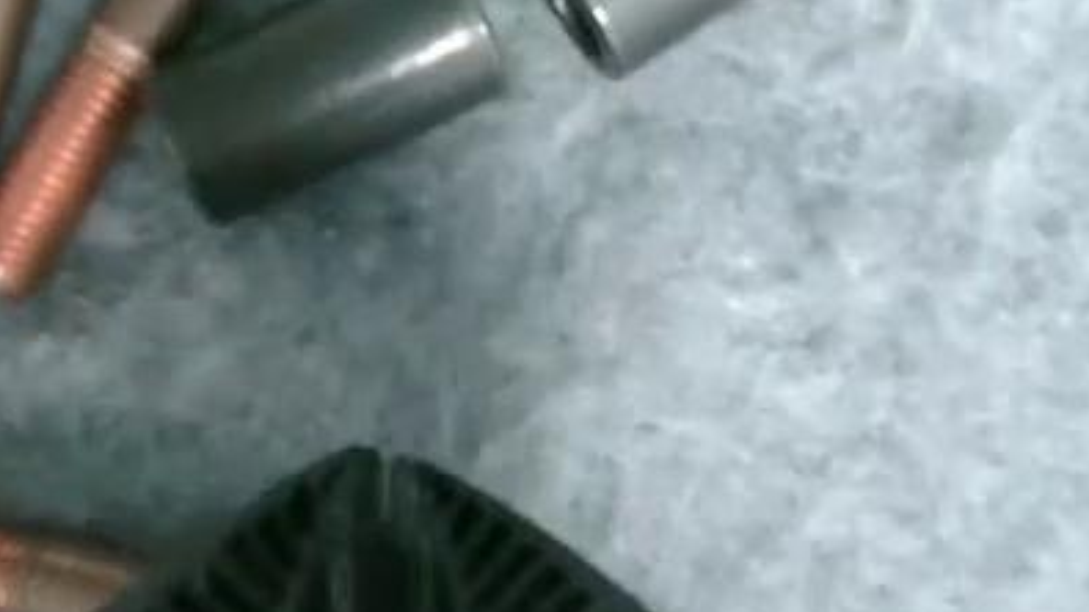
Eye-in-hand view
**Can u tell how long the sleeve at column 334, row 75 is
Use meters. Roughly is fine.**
About 0.03 meters.

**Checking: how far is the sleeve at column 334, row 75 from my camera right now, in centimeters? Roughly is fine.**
It's roughly 12 centimeters from the lens.

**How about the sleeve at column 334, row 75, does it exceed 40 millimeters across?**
no

